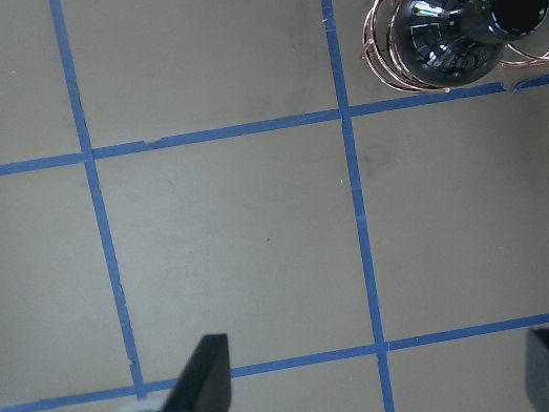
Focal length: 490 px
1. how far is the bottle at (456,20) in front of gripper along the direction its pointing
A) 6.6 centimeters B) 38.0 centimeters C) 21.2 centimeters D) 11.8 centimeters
D
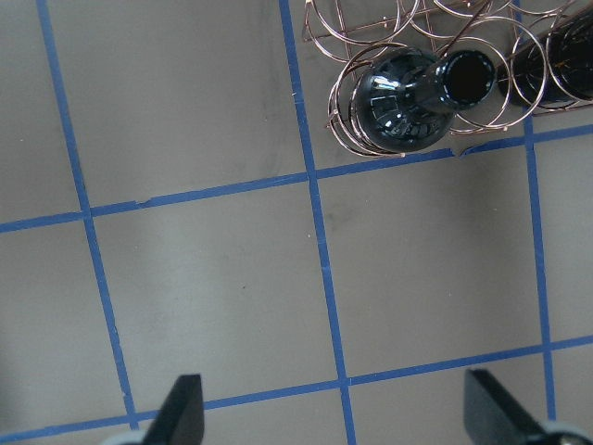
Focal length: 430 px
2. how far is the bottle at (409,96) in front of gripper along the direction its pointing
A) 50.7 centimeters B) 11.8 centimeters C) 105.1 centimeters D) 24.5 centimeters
B
